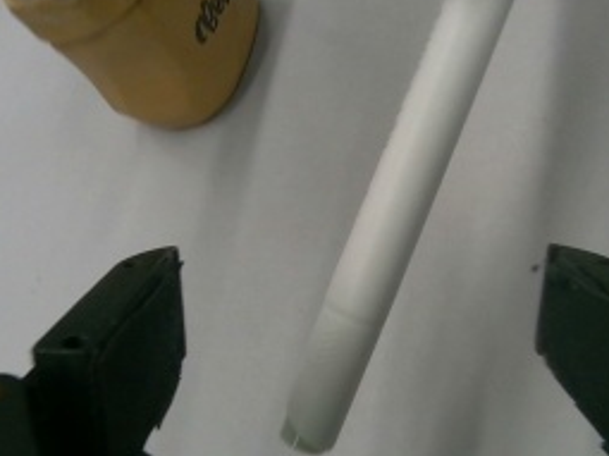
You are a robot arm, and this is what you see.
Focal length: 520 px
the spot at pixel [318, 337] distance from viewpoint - 9.8 centimetres
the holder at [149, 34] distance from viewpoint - 19.2 centimetres
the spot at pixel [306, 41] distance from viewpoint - 22.6 centimetres
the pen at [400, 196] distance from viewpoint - 9.7 centimetres
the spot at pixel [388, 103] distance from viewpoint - 19.4 centimetres
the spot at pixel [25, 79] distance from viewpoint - 32.5 centimetres
